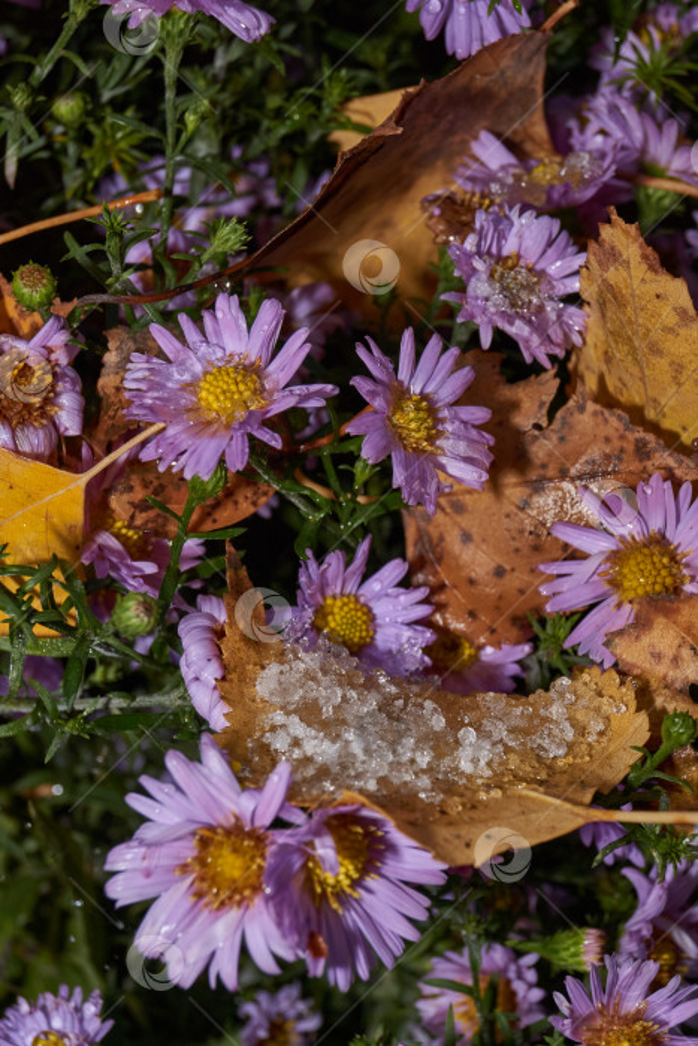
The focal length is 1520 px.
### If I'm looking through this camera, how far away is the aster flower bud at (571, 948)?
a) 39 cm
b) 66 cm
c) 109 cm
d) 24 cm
d

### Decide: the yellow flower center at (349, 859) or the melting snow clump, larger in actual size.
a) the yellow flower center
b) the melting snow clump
b

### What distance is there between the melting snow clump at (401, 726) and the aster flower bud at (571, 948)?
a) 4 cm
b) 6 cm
b

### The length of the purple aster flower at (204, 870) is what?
3 cm

